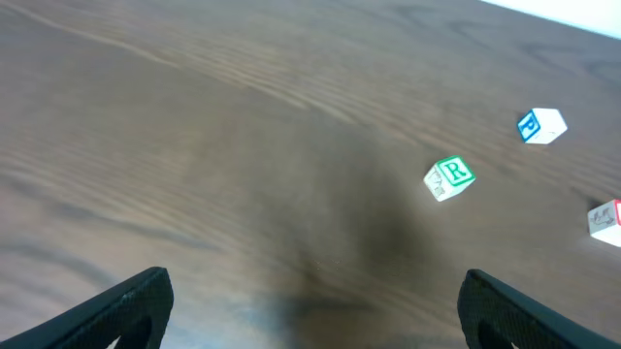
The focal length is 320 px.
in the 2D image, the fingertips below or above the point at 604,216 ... below
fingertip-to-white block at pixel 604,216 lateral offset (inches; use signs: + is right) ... +11
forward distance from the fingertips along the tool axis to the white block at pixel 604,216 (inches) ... 7
